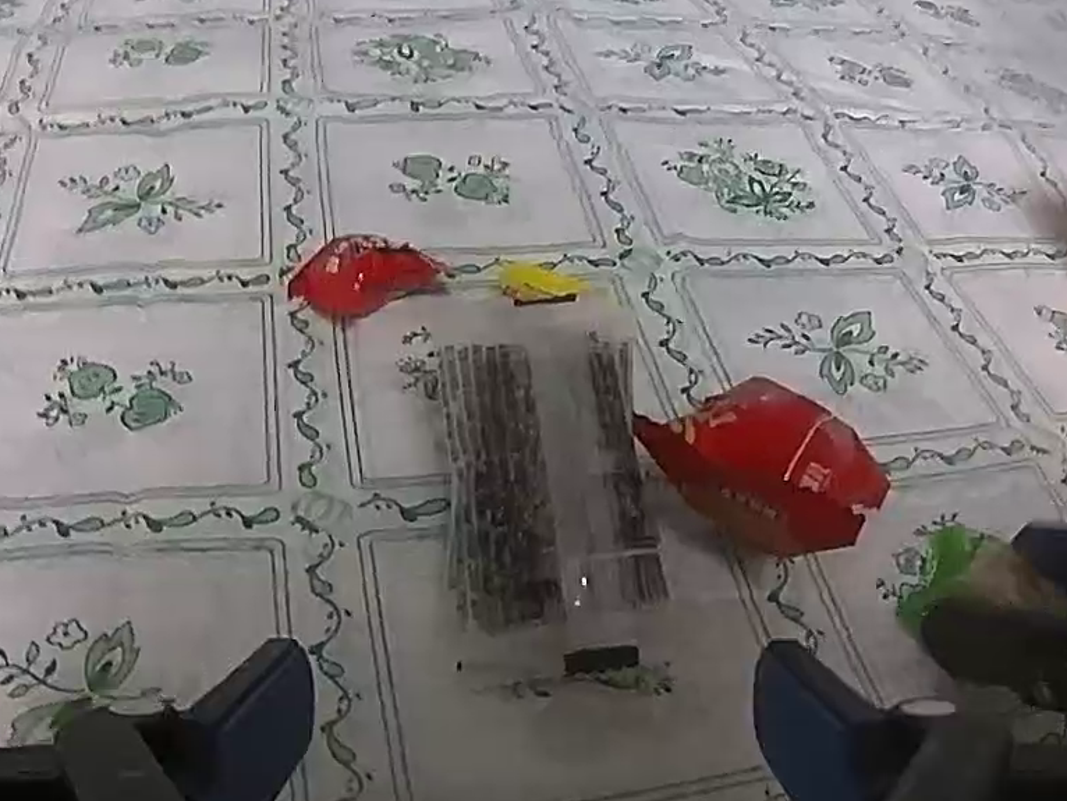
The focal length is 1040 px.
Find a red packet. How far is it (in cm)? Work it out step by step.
Location: (761, 459)
Edges: (699, 408), (857, 536)
Apparent size = √((857 - 699)² + (536 - 408)²) = 203 px
Physical size ≈ 4.3 cm
Distance = focal length · physical size / apparent size = 1040 · 4.3 / 203 = 22.0 cm
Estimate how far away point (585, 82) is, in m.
0.39
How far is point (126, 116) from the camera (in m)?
0.34
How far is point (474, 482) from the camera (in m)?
0.21
